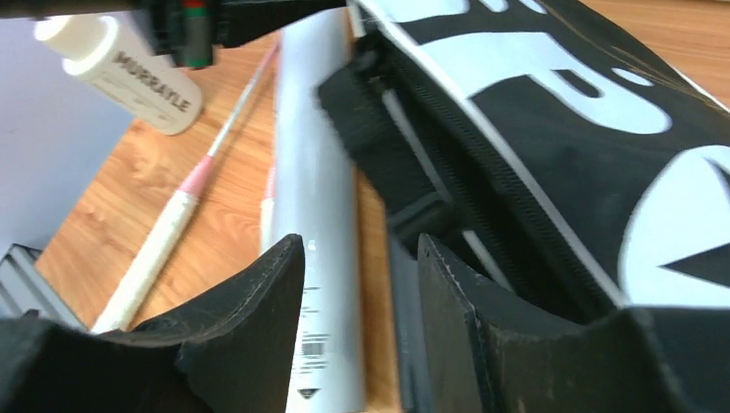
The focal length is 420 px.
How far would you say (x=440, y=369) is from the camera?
0.340ft

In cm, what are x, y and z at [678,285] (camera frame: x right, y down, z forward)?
(8.5, 2.1, 11.5)

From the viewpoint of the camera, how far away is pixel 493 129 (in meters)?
0.14

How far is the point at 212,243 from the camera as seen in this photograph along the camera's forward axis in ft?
1.33

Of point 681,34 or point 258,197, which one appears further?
point 258,197

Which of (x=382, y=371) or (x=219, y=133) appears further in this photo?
(x=219, y=133)

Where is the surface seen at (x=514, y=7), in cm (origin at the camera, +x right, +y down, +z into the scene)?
(7.0, -9.4, 19.6)

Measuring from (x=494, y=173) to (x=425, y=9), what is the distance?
8.4cm

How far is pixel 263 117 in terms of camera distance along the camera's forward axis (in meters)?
0.44

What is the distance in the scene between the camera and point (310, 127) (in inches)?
13.12

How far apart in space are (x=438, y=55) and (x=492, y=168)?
1.92 inches

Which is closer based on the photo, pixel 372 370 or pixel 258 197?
pixel 372 370

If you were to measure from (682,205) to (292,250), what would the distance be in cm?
11.8

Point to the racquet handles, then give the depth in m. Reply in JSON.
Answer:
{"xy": [170, 227], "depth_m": 0.409}

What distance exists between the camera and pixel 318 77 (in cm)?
35.3

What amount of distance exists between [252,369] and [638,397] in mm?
69

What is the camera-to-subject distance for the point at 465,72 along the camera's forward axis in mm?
151

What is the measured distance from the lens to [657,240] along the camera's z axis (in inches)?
4.76
